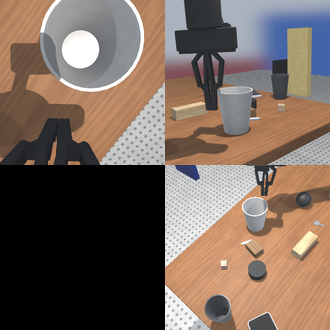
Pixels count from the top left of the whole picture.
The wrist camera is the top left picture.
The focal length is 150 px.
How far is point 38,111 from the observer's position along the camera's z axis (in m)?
0.24

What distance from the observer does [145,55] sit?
0.802 feet

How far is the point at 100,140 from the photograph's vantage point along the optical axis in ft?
0.84

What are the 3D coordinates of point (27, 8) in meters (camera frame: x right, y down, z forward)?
(-0.080, -0.107, 0.215)

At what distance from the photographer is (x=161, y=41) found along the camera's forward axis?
24.4 cm

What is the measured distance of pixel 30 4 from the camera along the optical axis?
0.706 feet

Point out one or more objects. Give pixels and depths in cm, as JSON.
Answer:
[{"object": "cup", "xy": [91, 42], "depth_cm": 22.9}]

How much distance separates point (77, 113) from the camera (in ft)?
0.80

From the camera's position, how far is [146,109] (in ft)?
3.25

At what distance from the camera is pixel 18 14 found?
0.706ft

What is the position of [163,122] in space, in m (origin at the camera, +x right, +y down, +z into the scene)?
(0.496, 0.247, 1.015)
